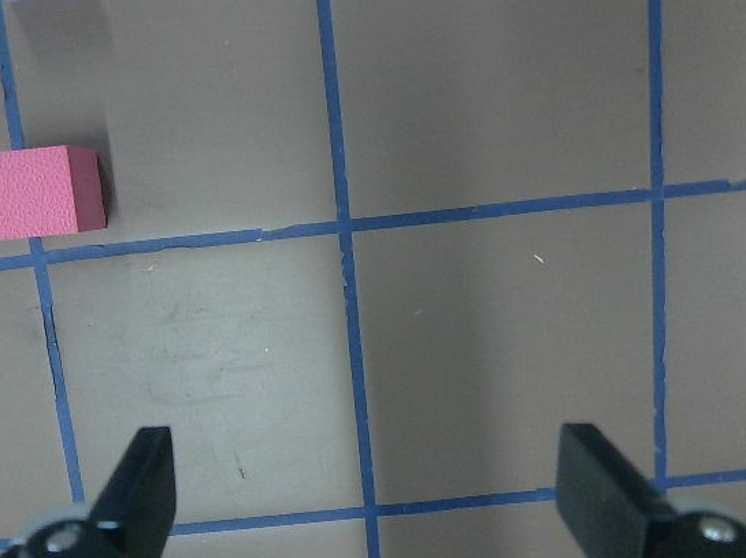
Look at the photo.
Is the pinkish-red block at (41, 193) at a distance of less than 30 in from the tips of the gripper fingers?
yep
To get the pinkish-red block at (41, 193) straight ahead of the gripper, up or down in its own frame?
up
